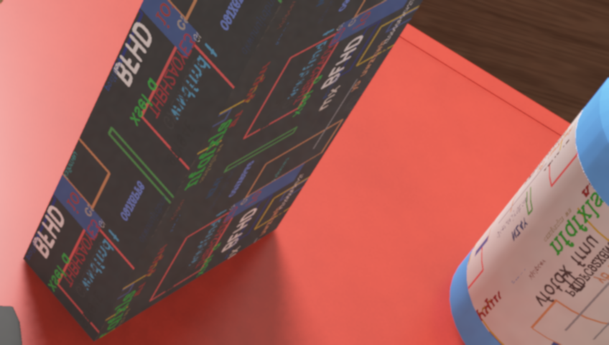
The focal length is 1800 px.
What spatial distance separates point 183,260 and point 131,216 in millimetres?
49

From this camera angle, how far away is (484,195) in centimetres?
71.8

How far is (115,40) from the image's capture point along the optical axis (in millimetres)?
693

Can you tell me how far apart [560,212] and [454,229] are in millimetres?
94

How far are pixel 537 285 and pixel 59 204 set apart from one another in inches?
6.66

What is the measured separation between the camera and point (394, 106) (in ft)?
2.390

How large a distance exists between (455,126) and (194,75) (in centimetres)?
23.9

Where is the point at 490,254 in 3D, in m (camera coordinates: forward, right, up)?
(0.652, 0.067, -0.030)

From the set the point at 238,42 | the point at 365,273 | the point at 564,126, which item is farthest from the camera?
the point at 564,126

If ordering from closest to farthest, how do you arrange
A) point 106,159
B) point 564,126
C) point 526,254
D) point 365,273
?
1. point 106,159
2. point 526,254
3. point 365,273
4. point 564,126

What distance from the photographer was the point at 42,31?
26.82 inches

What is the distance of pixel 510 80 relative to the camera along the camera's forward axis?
1.405 m

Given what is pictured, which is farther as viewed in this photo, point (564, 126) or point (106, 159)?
point (564, 126)

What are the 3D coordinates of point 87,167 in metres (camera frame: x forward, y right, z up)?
(0.568, -0.068, 0.002)

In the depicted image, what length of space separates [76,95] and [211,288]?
3.60 inches

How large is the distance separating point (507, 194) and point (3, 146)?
0.206m

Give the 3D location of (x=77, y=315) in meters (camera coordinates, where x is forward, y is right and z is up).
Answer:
(0.607, -0.076, -0.048)

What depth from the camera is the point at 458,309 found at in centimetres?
67.0

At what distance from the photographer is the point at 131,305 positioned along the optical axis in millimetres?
605

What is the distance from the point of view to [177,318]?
627 mm

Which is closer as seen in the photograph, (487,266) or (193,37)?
(193,37)

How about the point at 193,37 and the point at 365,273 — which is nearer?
the point at 193,37

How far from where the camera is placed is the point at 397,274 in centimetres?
67.6
